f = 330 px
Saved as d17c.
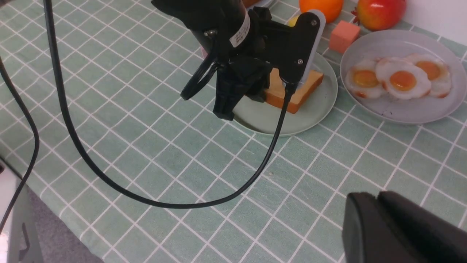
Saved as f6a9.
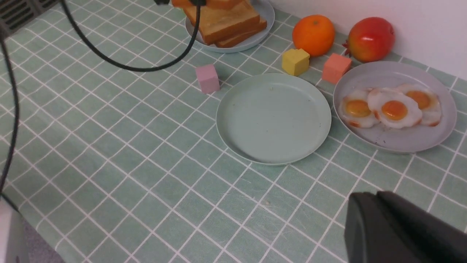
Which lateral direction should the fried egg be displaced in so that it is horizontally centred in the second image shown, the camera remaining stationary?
left

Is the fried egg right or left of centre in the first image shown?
right

